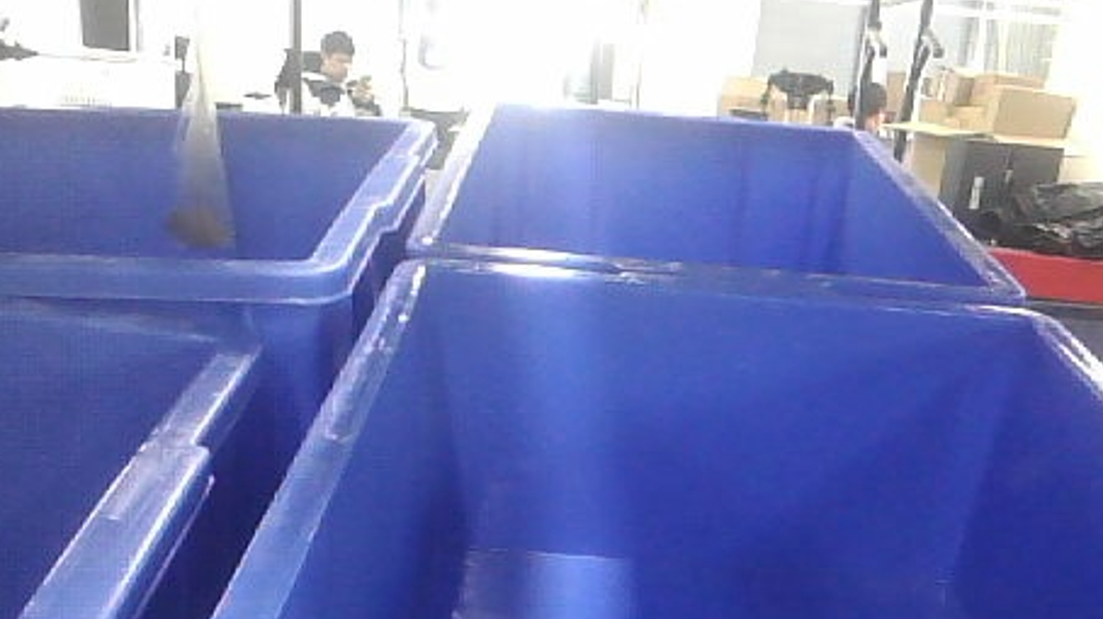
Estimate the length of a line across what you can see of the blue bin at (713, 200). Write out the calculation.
Actual span ≈ 33.5 cm
Endpoints: (444, 178), (952, 220)
Apparent span = √((952 − 444)² + (220 − 178)²) = 510 px
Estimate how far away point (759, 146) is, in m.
1.01
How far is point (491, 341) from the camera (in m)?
0.64
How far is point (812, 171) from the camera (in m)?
1.02
